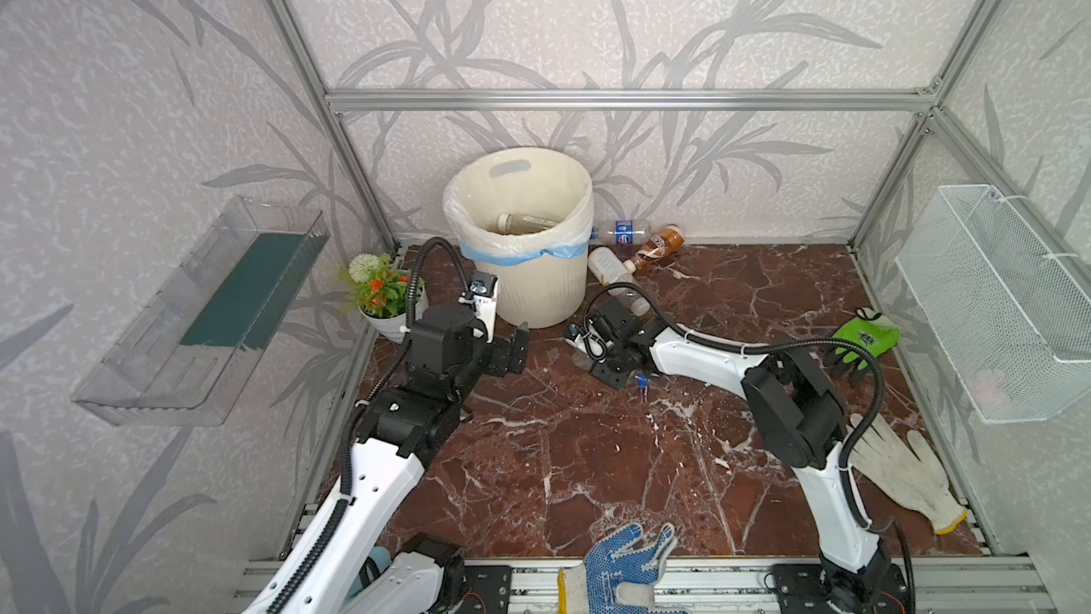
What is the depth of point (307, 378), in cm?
94.1
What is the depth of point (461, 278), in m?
0.618
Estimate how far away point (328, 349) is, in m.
1.008
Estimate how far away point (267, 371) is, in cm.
83.5
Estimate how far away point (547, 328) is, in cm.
107.5
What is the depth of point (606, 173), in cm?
113.9
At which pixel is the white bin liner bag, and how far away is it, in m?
(503, 206), 1.075 m
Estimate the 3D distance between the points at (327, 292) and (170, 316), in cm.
37.1
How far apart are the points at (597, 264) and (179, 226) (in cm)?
72.4
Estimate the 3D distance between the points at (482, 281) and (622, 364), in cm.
30.0
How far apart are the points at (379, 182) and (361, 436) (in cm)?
80.3
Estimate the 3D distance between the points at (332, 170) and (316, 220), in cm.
32.8
